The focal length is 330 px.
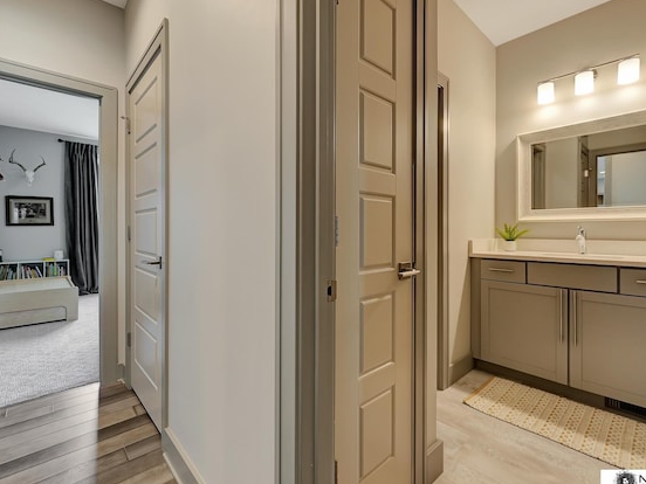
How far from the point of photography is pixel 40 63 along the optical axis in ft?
6.70

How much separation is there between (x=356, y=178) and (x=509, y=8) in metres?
2.42

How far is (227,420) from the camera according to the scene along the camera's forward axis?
1133 mm

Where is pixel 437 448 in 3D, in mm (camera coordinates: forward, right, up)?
(1500, 514, -936)

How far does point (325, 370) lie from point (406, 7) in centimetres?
142

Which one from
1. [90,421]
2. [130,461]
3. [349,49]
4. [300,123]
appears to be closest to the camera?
[300,123]

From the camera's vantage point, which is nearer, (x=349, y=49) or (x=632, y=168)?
(x=349, y=49)

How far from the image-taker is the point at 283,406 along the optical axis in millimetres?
862

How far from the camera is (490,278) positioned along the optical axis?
8.44ft

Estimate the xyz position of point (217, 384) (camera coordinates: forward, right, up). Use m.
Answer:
(1.20, -0.39, -0.52)

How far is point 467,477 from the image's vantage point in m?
1.52

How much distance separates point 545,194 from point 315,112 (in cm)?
266

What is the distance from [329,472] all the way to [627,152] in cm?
292

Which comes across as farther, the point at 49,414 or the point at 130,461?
the point at 49,414

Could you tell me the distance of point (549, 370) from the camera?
90.2 inches

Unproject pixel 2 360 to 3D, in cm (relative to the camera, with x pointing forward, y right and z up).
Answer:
(269, -273, -101)

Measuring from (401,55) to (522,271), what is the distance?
71.8 inches

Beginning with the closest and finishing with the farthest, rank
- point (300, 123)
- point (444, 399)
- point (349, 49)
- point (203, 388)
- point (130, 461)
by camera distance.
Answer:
point (300, 123)
point (349, 49)
point (203, 388)
point (130, 461)
point (444, 399)

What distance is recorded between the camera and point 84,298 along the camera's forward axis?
17.1ft

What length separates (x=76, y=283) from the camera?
5.47 m

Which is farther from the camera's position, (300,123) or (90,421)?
(90,421)

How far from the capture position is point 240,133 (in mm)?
1059

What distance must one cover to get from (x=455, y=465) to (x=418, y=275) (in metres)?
0.98
